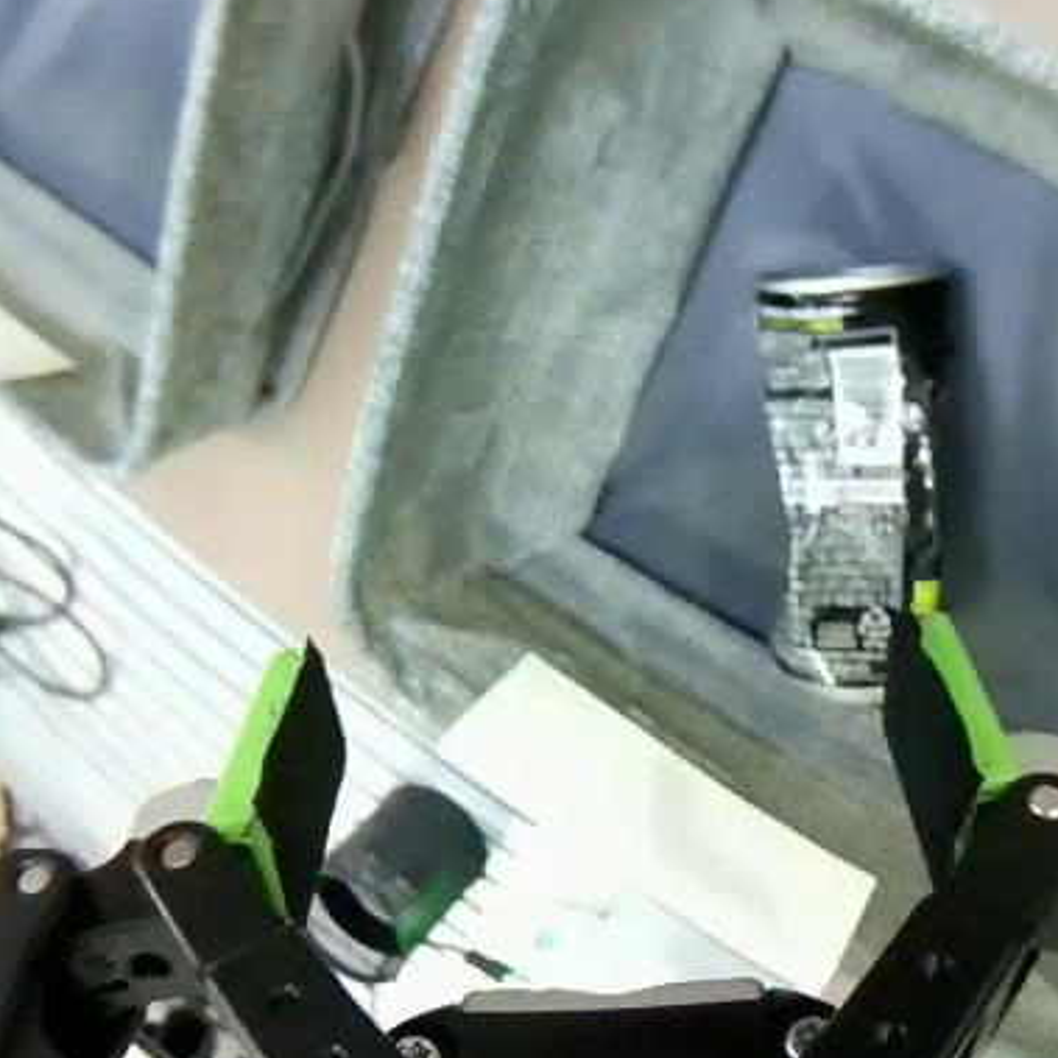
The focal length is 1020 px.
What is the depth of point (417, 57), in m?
0.313
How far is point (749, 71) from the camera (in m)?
0.265
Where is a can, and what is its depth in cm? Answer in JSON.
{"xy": [858, 339], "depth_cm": 24.2}
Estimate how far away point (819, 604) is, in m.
0.262
